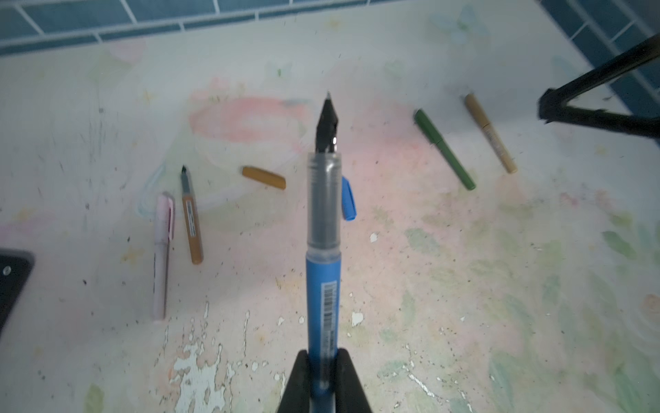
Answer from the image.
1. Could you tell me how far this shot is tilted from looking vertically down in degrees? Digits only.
25
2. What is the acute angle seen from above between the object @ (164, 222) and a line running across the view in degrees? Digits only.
83
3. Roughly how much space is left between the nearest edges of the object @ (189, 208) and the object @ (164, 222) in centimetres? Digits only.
1
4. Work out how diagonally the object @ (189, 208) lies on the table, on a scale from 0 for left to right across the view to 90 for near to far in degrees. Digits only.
72
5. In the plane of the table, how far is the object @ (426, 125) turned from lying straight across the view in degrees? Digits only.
59
